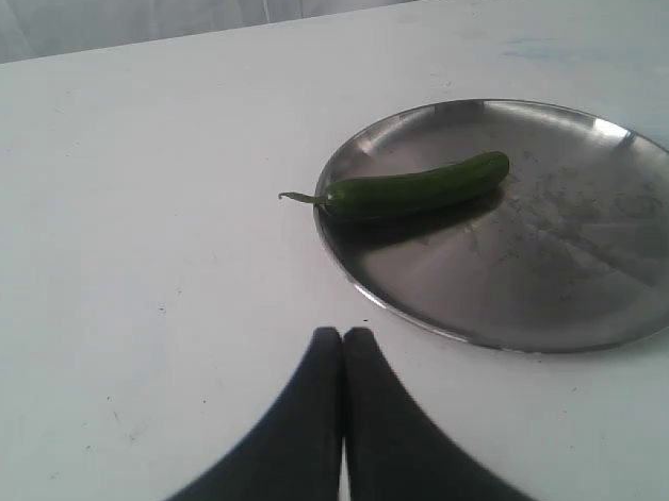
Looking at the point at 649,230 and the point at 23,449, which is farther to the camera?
the point at 649,230

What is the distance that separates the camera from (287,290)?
0.322 meters

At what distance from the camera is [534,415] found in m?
0.252

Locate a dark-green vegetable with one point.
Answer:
(417, 186)

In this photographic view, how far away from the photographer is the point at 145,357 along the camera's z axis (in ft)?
0.956

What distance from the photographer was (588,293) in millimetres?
304

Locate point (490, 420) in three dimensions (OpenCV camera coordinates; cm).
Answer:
(7.3, 8.0, 25.1)

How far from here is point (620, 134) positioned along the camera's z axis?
0.403 meters

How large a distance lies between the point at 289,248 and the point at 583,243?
7.43 inches

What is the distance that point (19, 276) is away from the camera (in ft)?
1.142

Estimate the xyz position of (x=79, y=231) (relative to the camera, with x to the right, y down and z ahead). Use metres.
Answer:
(-0.183, -0.014, 0.379)

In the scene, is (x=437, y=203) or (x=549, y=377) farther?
(x=437, y=203)

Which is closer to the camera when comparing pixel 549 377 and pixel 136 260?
pixel 549 377

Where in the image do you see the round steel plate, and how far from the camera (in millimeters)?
[591,304], 297 millimeters

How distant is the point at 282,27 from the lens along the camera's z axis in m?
0.680

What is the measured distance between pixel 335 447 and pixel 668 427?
232 millimetres

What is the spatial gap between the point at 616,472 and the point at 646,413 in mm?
36

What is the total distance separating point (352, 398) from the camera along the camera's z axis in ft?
0.289
